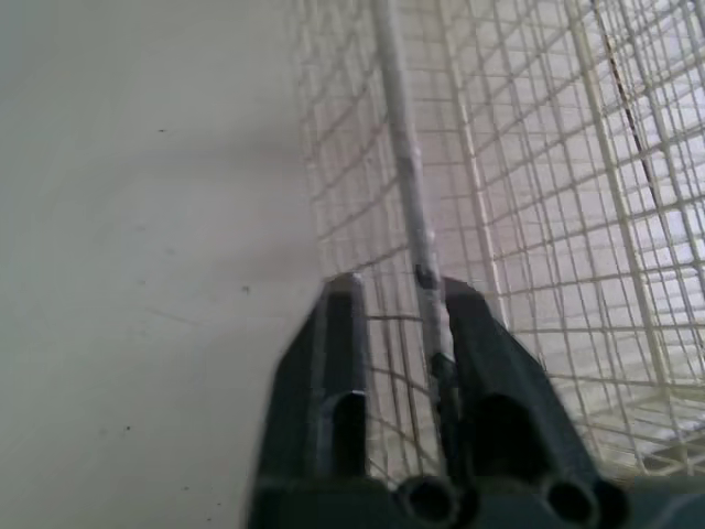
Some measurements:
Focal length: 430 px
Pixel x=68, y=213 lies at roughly 14.7 centimeters from the camera.
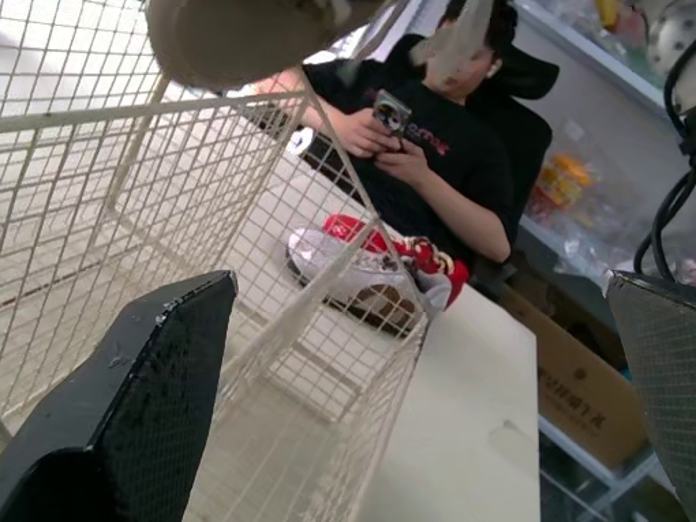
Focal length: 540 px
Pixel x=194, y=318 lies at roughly 8.3 centimeters from the camera.
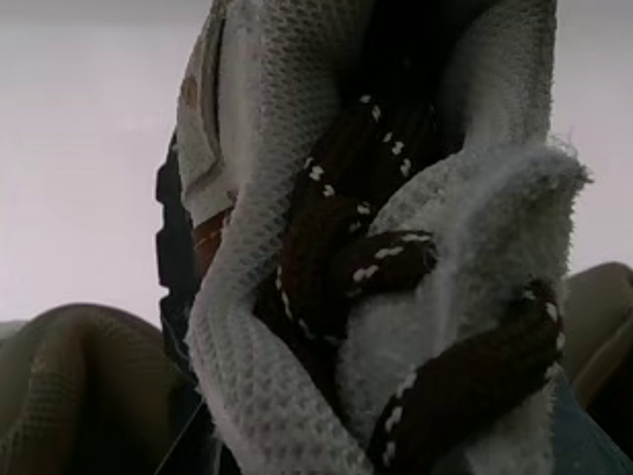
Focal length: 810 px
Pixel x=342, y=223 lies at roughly 6.3 centimeters from the camera.
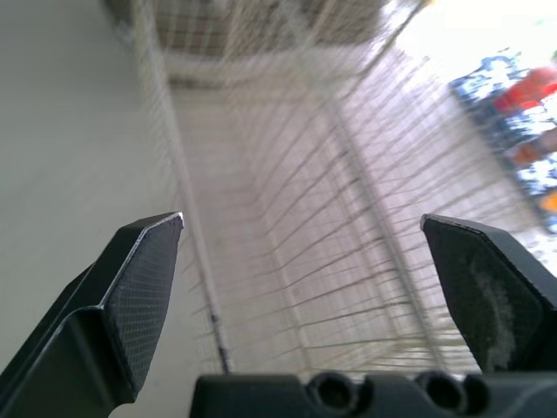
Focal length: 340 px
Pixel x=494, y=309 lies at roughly 7.1 centimeters from the camera.
